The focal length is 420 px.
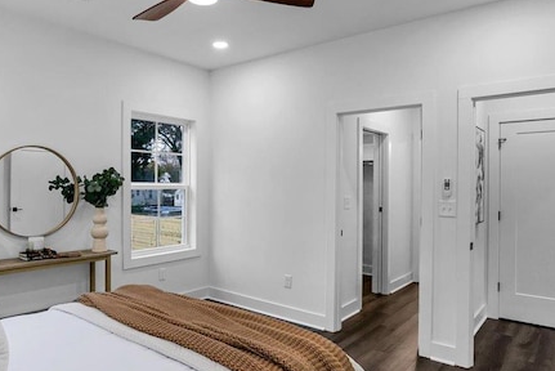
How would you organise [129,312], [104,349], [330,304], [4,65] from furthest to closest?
[330,304] → [4,65] → [129,312] → [104,349]

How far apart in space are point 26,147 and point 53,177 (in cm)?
33

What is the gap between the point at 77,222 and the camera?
362 centimetres

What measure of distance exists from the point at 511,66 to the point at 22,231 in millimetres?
3884

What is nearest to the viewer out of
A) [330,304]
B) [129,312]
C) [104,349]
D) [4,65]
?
[104,349]

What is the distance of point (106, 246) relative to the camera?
148 inches

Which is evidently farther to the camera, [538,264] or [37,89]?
[538,264]

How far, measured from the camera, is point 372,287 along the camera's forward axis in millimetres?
5485

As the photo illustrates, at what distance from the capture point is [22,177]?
320 centimetres

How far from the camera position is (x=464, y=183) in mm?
3334

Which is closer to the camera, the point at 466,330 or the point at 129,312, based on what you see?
the point at 129,312

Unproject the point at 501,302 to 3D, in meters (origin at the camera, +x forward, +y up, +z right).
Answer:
(4.52, -1.17, 2.22)

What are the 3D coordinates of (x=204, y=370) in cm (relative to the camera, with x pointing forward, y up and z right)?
(151, -67, -27)

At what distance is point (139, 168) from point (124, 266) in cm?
102

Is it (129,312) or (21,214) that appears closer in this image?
(129,312)

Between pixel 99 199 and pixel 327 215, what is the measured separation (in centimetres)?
207

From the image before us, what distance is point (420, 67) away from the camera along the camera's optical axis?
355 cm

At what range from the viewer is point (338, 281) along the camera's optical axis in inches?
158

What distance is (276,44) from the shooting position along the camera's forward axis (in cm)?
406

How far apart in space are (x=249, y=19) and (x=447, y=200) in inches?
83.3

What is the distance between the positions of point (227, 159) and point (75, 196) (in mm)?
1757

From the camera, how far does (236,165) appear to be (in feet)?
15.3

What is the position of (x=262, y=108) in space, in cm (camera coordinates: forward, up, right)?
(446, 81, -18)
